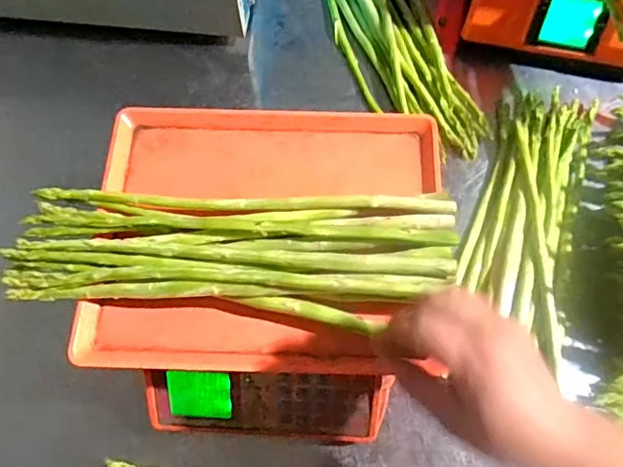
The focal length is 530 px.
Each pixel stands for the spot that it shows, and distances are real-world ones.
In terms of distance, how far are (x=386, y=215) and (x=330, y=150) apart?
0.09 meters

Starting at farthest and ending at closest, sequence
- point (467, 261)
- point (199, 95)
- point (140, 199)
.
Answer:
1. point (199, 95)
2. point (467, 261)
3. point (140, 199)

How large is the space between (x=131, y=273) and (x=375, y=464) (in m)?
0.29

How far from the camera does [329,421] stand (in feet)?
1.54

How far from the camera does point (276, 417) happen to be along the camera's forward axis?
0.47 meters

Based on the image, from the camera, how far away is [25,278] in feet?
1.39

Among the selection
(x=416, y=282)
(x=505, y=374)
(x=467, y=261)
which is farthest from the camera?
(x=467, y=261)

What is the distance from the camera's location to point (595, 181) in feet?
1.91

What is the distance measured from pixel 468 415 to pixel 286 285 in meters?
0.16

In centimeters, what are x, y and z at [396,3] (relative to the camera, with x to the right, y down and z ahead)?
(11.0, -30.0, 67.6)

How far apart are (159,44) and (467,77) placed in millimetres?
397

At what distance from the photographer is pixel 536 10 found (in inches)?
24.16

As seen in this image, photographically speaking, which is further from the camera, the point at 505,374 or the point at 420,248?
the point at 420,248

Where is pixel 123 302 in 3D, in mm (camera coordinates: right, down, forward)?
(-150, 55, 423)

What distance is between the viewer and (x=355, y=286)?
15.59 inches

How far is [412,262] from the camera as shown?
0.40 meters

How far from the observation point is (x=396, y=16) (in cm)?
66.9

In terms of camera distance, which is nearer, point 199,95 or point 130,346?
point 130,346

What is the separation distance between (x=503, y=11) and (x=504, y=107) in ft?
0.37

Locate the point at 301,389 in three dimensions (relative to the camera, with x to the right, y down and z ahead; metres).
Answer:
(-0.008, 0.136, 0.459)

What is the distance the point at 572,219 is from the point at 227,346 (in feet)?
1.29

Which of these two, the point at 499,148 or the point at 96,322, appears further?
the point at 499,148

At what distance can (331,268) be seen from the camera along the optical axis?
399 millimetres
